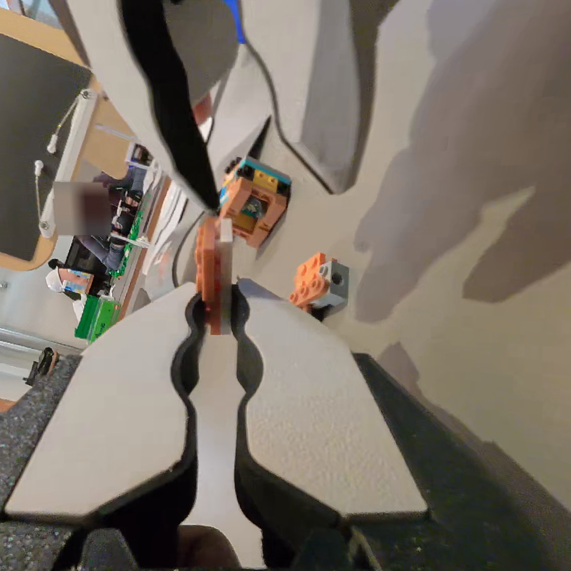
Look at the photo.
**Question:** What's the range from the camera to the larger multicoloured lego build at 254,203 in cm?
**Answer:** Around 27.0 cm

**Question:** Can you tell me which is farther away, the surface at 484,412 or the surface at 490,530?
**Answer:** The surface at 484,412

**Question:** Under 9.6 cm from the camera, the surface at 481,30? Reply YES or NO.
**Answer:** NO

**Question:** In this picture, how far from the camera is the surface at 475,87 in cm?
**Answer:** Around 16.6 cm

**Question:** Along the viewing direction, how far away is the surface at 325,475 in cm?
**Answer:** Around 6.9 cm

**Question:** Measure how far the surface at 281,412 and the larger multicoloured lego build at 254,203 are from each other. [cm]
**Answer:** Around 20.5 cm

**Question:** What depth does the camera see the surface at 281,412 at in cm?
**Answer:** Around 8.0 cm

